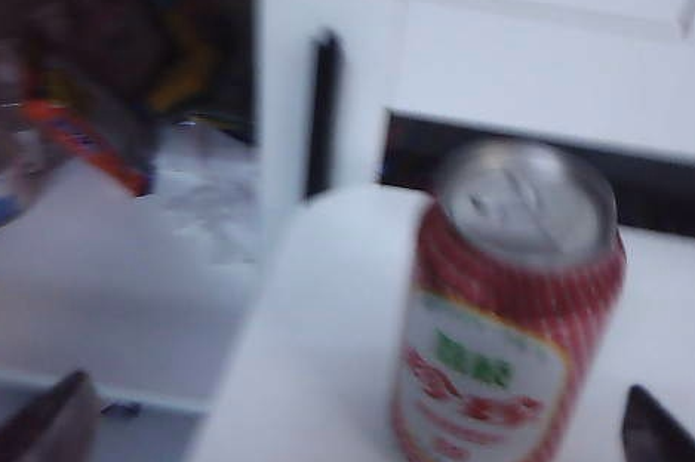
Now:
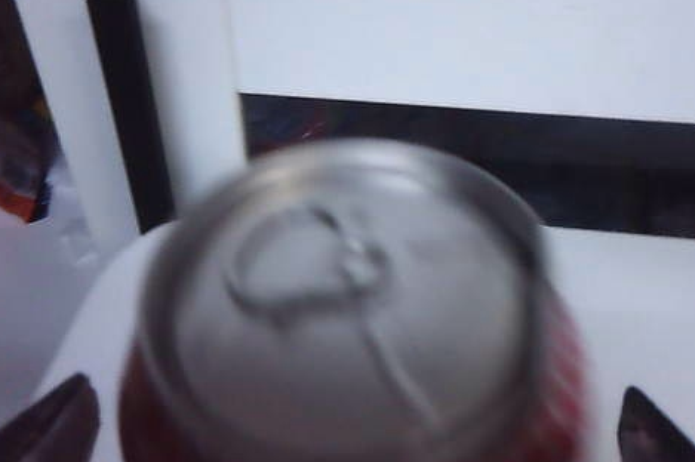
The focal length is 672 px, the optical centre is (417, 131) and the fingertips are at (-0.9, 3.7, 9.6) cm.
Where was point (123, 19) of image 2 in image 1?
[330, 57]
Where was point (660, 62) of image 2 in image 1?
[677, 115]
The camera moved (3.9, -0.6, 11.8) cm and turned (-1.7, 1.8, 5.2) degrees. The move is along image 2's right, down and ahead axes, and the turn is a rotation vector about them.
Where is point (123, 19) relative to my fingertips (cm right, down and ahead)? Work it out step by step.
In image 1: (330, 57)
Lens distortion: small
With the camera's turn undone = (330, 57) rotated by (1.7, -1.8, -5.2) degrees = (301, 46)
Shift in x = 301 - 123 = 178 px
Pixels from centre = 301 - 417 = -116 px
Depth = (focal length * move right - pixels from centre * move ahead) / shift = (672 * 3.9 - (-116) * 11.8) / 178 = (2620.8 - (-1368.8)) / 178 = 3989.6 / 178 = 22.4 cm
Right of the camera = (x - centre x) * depth / focal length = (123 - 417) * 22.4 / 672 = -9.8 cm
Down from the camera = (y - centre y) * depth / focal length = (19 - 131) * 22.4 / 672 = -3.7 cm
Offset = (right, down, depth) - fingertips = (-9.8, -3.7, 22.4) - (-0.9, 3.7, 9.6) = (-8.9, -7.4, 12.8) cm
Between the fingers? no
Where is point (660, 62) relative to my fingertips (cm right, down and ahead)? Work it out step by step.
In image 1: (677, 115)
Lens distortion: small
With the camera's turn undone = (677, 115) rotated by (1.7, -1.8, -5.2) degrees = (650, 73)
Shift in y = 73 - 62 = 11 px
Pixels from centre = 73 - 131 = -58 px
Depth = (focal length * move down - pixels from centre * move ahead) / shift = (672 * (-0.6) - (-58) * 11.8) / 11 = (-403.2 - (-684.4)) / 11 = 281.2 / 11 = 25.6 cm
Right of the camera = (x - centre x) * depth / focal length = (660 - 417) * 25.6 / 672 = 9.3 cm
Down from the camera = (y - centre y) * depth / focal length = (62 - 131) * 25.6 / 672 = -2.6 cm
Offset = (right, down, depth) - fingertips = (9.3, -2.6, 25.6) - (-0.9, 3.7, 9.6) = (10.2, -6.3, 16.0) cm
Between the fingers? no
